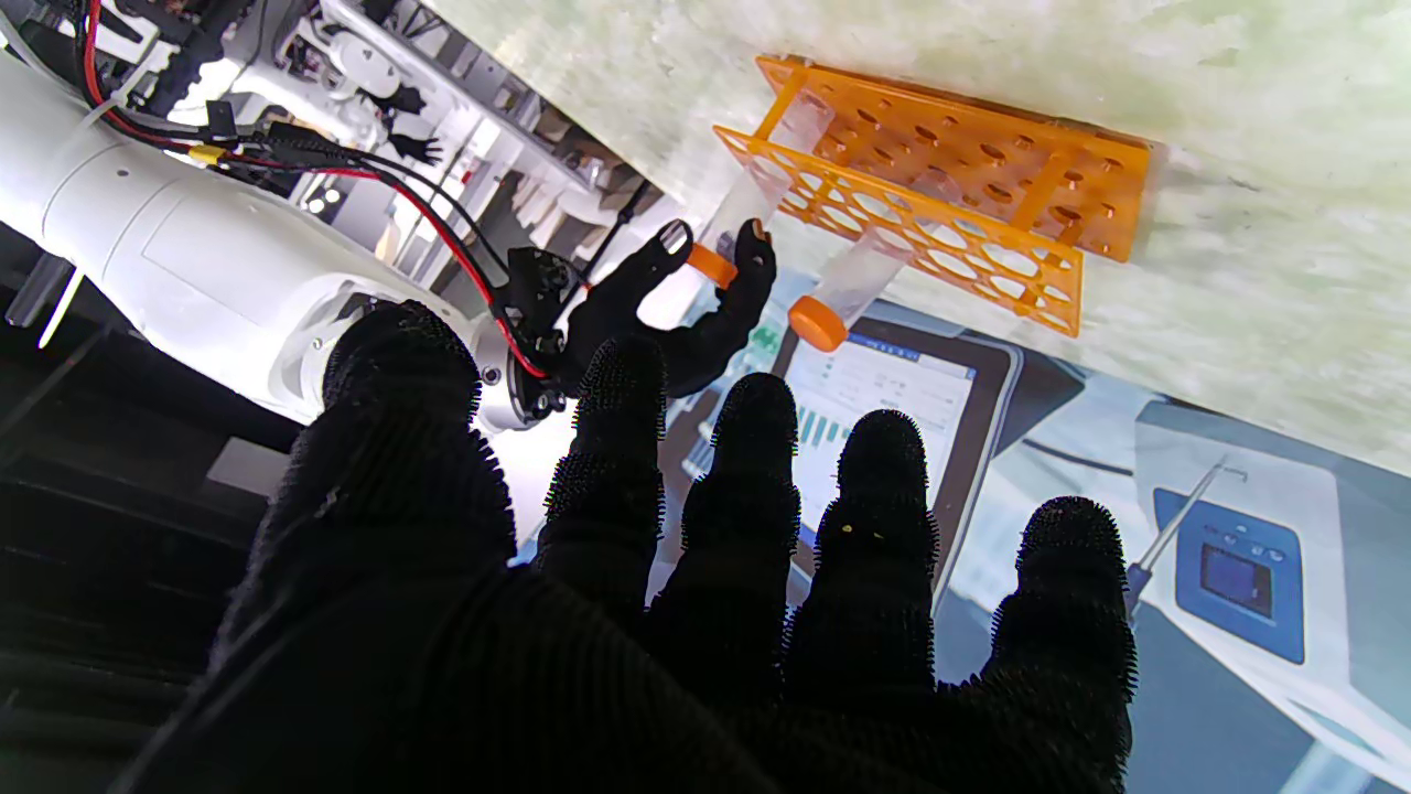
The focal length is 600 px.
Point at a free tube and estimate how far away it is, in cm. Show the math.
Pixel: (819, 324)
Edges: (805, 339), (886, 241)
Apparent size = √((886 - 805)² + (339 - 241)²) = 127 px
Physical size ≈ 7.2 cm
Distance from the camera = focal length × physical size / apparent size = 600 × 7.2 / 127 = 34.0 cm
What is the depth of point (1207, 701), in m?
0.472
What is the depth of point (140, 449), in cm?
304.3
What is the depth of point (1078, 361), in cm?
52.5
